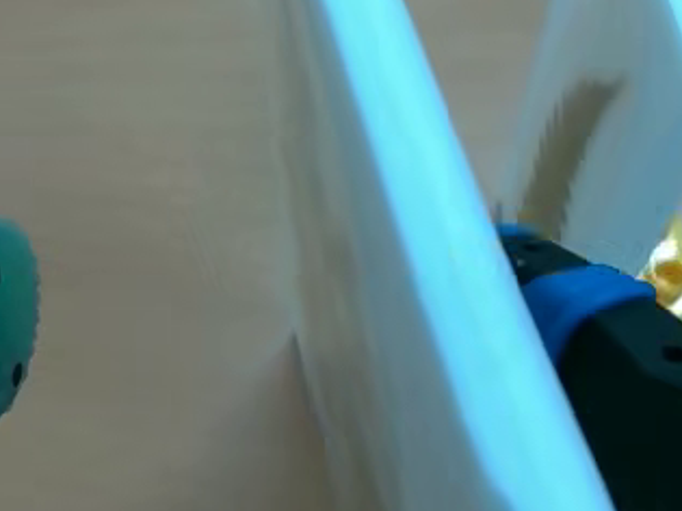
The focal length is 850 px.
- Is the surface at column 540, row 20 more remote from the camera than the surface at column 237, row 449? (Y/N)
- Y.
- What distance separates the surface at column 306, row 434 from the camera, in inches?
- 8.1 inches.
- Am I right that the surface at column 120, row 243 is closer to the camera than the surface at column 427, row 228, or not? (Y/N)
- N.
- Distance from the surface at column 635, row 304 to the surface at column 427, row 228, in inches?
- 1.7 inches.
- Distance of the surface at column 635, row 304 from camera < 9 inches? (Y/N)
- Y.
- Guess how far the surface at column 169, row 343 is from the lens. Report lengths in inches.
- 8.6 inches.
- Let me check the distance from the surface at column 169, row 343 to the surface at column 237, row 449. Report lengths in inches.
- 1.3 inches.
